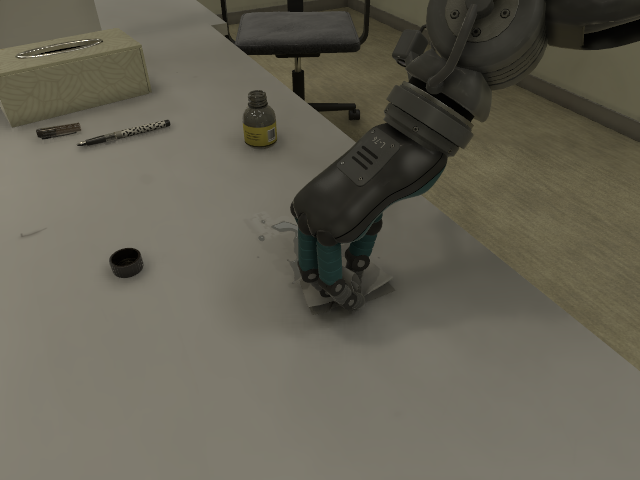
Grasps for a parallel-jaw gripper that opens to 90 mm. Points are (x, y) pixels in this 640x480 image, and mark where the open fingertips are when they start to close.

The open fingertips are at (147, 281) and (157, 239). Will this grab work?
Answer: No

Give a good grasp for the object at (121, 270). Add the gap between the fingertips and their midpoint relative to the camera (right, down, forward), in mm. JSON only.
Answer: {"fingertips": [[99, 274], [155, 258]], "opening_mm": 50, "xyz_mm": [-176, 24, 468]}

